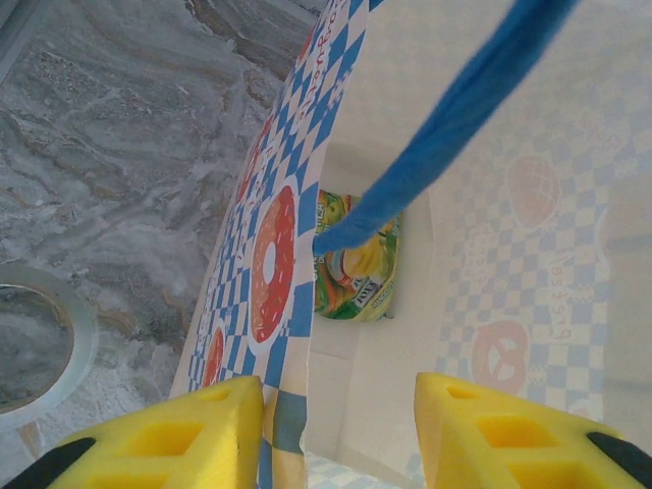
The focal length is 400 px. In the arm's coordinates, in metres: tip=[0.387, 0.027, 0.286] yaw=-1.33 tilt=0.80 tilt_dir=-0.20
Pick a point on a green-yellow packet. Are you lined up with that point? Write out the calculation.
Green-yellow packet: pixel (357, 261)
Going straight down, the gripper lands at: (209, 364)
Offset right in the image ≈ 0.122 m
Offset up in the image ≈ 0.090 m
Image right, in the arm's axes = (cos(yaw), sin(yaw)) = (cos(-1.33), sin(-1.33)) = (0.238, -0.971)
Image up, in the arm's axes = (-sin(yaw), cos(yaw)) = (0.971, 0.238)
Move = offset right × image right + offset up × image up = 0.122 × (0.238, -0.971) + 0.090 × (0.971, 0.238) = (0.116, -0.097) m
Goal = tip + move = (0.387, 0.027) + (0.116, -0.097) = (0.503, -0.070) m
Distance to move = √(0.116² + (-0.097)²) = 0.151 m
Lined up (within 0.02 m)? 0.151 ≥ 0.02, so no
